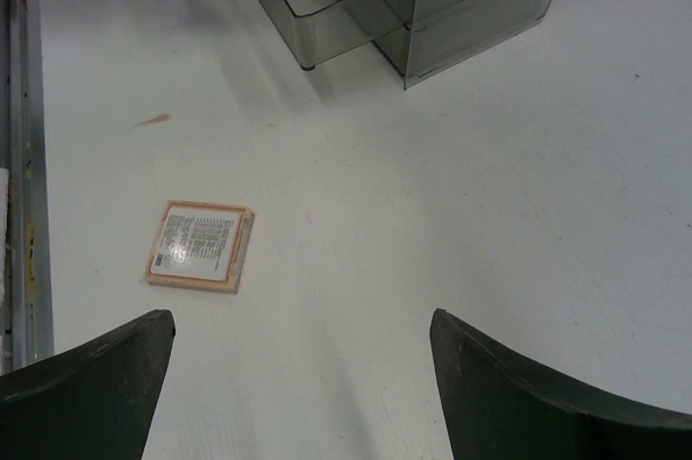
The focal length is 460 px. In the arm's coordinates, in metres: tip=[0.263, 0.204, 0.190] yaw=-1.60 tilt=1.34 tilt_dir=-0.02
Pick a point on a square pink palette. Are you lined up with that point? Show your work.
Square pink palette: pixel (198, 245)
Where the gripper would land, going straight down: (319, 411)
Gap right in the picture ≈ -0.093 m
Gap up in the picture ≈ 0.121 m
Picture right, in the arm's axes = (cos(yaw), sin(yaw)) = (cos(-1.60), sin(-1.60)) = (-0.029, -1.000)
Picture up, in the arm's axes = (-sin(yaw), cos(yaw)) = (1.000, -0.029)
Move = gap right × picture right + gap up × picture up = -0.093 × (-0.029, -1.000) + 0.121 × (1.000, -0.029) = (0.124, 0.089) m
Target = tip + move = (0.263, 0.204) + (0.124, 0.089) = (0.387, 0.293) m
Distance to move = √(0.124² + 0.089²) = 0.153 m
Lined up (within 0.02 m)? 0.153 ≥ 0.02, so no
